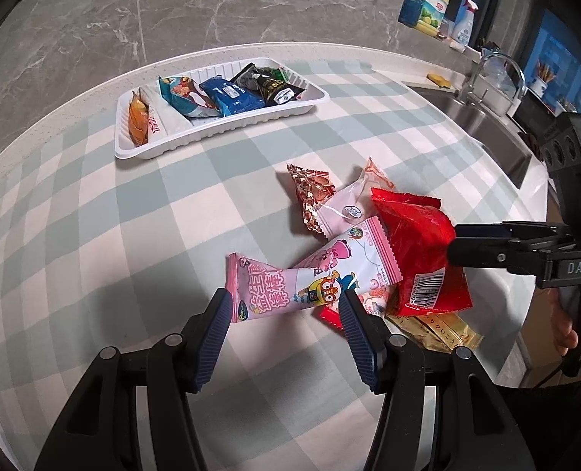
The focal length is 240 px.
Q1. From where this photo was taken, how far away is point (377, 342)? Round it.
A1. Approx. 3 in.

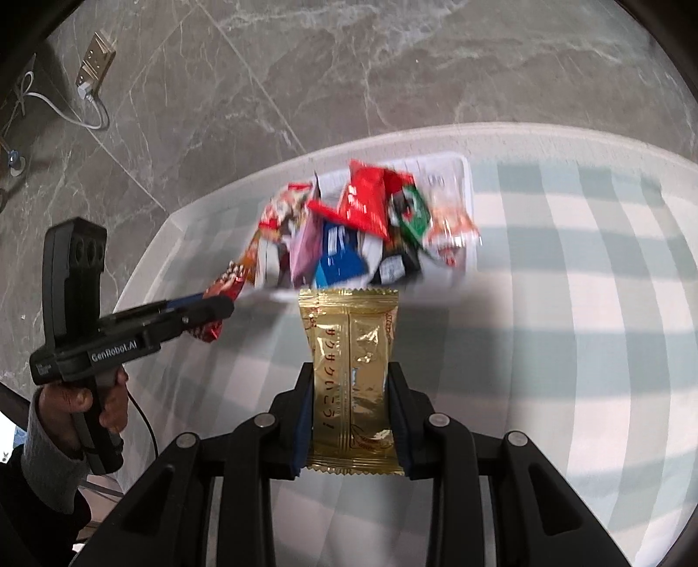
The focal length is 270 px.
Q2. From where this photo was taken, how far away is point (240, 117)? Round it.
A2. Approx. 12 in.

